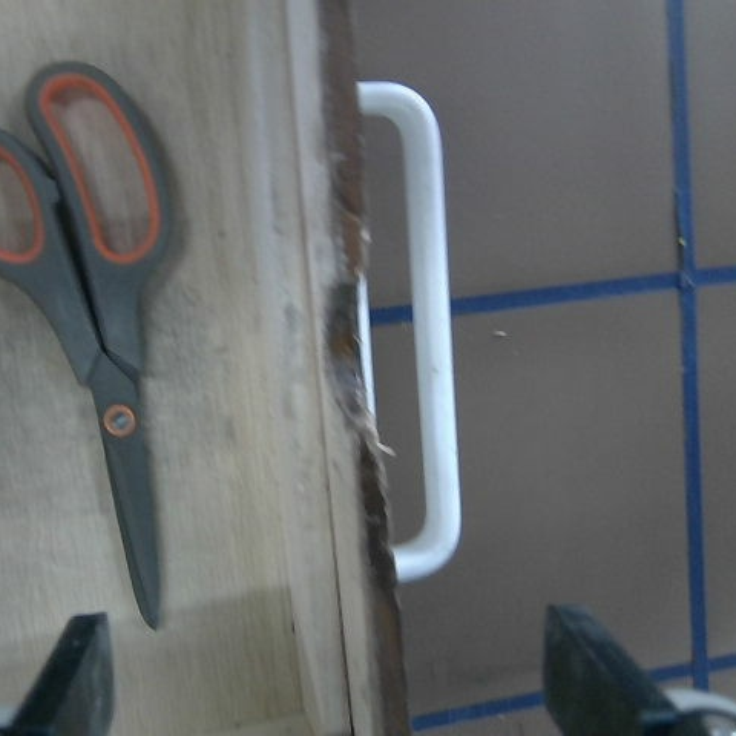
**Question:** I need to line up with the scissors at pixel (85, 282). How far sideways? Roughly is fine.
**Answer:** 3in left, approximately.

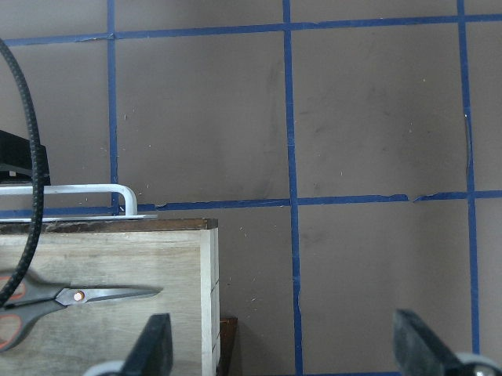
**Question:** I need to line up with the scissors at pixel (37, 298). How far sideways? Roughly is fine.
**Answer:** 9in left, approximately.

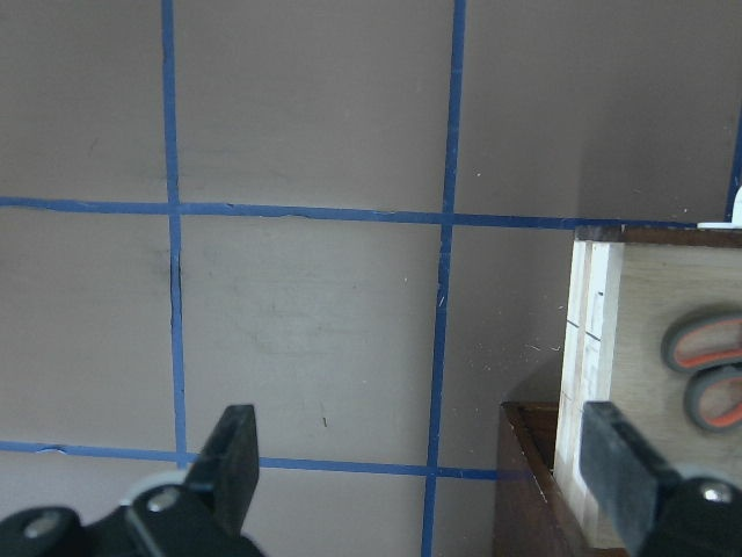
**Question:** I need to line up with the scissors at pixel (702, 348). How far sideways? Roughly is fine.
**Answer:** 8in right, approximately.

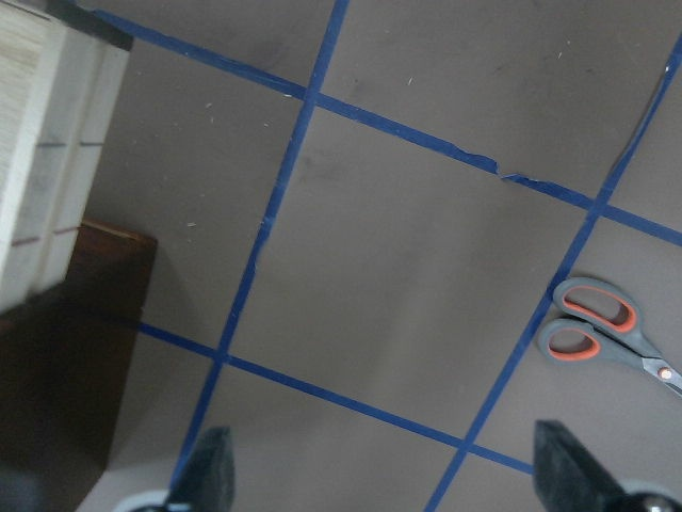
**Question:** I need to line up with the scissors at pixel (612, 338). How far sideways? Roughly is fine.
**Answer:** 8in right, approximately.

